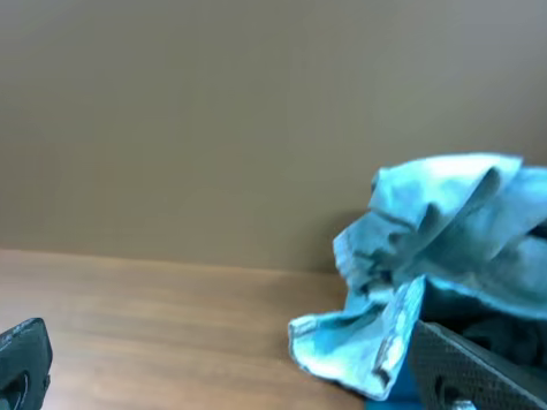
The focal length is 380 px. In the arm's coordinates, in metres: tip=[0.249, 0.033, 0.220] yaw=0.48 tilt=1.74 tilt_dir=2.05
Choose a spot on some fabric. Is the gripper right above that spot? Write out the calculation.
Fabric: at (476, 221)
Spot straight below the gripper: below the picture
Offset right in the picture: about 0.251 m
Offset up in the picture: about 0.296 m
Picture right, in the arm's axes = (cos(yaw), sin(yaw)) = (cos(0.48), sin(0.48)) = (0.887, 0.462)
Picture up, in the arm's axes = (-sin(yaw), cos(yaw)) = (-0.462, 0.887)
Move = offset right * picture right + offset up * picture up = 0.251 * (0.887, 0.462) + 0.296 * (-0.462, 0.887) = (0.086, 0.379) m
New position = tip + move = (0.249, 0.033) + (0.086, 0.379) = (0.335, 0.412) m
Length of the move = sqrt(0.086^2 + 0.379^2) = 0.389 m
Lined up (within 0.02 m)? 0.389 >= 0.02, so no
